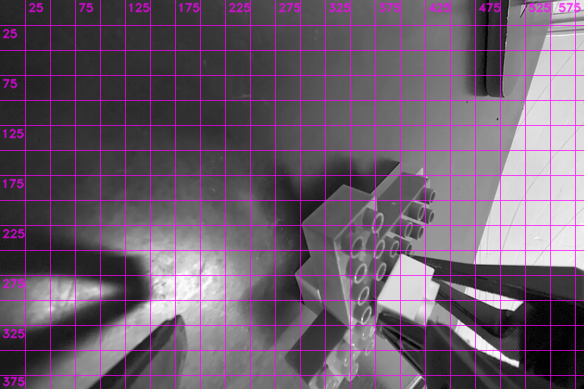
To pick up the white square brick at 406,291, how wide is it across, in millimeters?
Around 27 mm
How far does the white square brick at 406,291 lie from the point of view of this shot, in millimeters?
Around 145 mm
